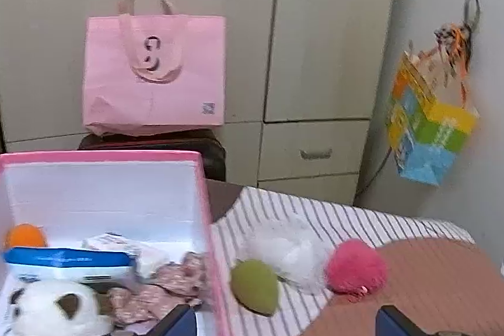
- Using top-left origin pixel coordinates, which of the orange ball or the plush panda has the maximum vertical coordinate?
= the plush panda
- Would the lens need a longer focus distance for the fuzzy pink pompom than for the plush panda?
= yes
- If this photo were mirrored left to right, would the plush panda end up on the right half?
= yes
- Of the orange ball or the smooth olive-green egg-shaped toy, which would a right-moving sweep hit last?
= the smooth olive-green egg-shaped toy
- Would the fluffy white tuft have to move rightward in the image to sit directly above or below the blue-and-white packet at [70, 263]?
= no
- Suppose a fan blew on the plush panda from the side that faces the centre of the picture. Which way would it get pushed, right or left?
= left
